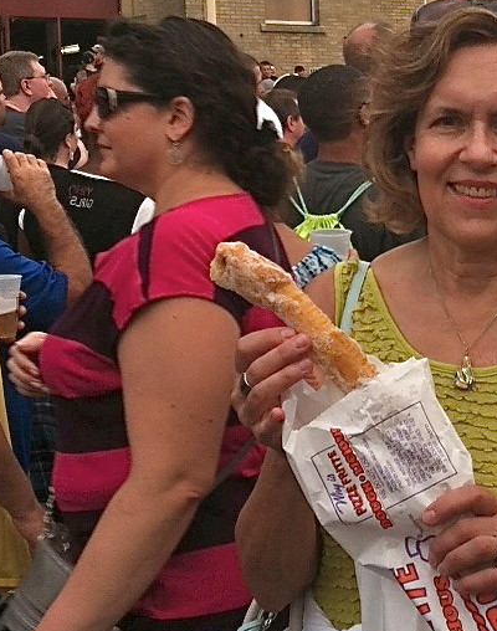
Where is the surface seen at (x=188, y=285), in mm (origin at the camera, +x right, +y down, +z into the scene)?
(-107, -55, 2347)

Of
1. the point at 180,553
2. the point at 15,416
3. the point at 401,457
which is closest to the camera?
the point at 401,457

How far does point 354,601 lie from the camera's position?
209cm

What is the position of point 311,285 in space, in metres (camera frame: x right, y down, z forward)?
(0.11, -0.05, 2.31)

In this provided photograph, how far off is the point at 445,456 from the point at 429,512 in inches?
3.0

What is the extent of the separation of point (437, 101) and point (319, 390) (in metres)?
0.65

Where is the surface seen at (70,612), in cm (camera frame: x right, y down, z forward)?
(-31, 52, 231)

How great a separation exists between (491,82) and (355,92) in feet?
10.6

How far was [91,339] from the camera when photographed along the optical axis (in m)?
2.40

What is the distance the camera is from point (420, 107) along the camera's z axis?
2.24 meters

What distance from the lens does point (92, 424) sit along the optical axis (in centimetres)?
246

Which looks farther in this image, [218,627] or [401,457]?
[218,627]

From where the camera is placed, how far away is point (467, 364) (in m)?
2.06

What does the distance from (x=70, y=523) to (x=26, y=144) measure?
4271 millimetres

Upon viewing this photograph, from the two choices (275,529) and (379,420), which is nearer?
(379,420)

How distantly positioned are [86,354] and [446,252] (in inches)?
27.0

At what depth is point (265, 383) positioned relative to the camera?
1781 millimetres

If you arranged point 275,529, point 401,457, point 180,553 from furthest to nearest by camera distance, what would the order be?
point 180,553 > point 275,529 > point 401,457

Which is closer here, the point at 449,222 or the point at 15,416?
the point at 449,222

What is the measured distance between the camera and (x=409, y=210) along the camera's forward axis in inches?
94.2

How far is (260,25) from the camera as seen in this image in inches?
992

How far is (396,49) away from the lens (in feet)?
7.51

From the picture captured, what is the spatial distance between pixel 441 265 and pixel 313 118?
3285mm
